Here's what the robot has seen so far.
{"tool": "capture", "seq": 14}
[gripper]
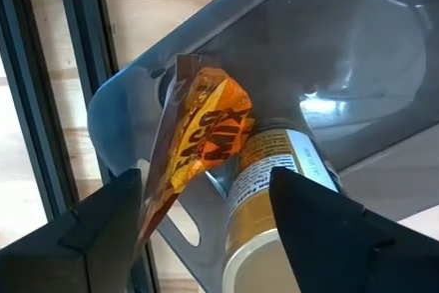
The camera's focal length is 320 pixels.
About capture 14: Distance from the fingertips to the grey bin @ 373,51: 146 millimetres.
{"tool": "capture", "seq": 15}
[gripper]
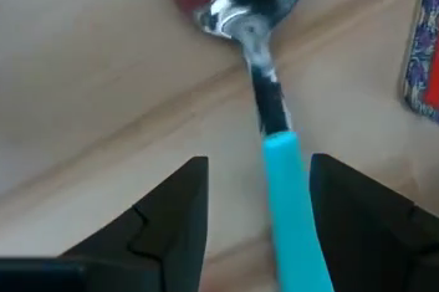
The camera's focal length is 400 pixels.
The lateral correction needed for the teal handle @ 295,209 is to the right.
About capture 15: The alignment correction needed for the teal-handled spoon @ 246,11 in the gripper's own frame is 5 millimetres to the left and 42 millimetres up.
